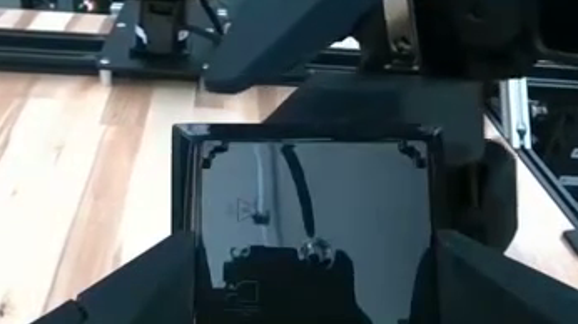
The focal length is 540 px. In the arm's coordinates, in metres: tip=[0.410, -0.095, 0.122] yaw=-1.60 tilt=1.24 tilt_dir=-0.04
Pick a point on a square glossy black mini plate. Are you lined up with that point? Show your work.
Square glossy black mini plate: pixel (313, 261)
Spot straight below the gripper: (317, 260)
Offset right in the picture ≈ -0.001 m
Offset up in the picture ≈ -0.005 m
Picture right, in the arm's axes = (cos(yaw), sin(yaw)) = (cos(-1.60), sin(-1.60)) = (-0.029, -1.000)
Picture up, in the arm's axes = (-sin(yaw), cos(yaw)) = (1.000, -0.029)
Move = offset right × picture right + offset up × picture up = -0.001 × (-0.029, -1.000) + (-0.005) × (1.000, -0.029) = (-0.005, 0.001) m
Goal = tip + move = (0.410, -0.095) + (-0.005, 0.001) = (0.405, -0.094) m
Length of the move = √((-0.005)² + 0.001²) = 0.005 m
Lined up (within 0.02 m)? 0.005 < 0.02, so yes
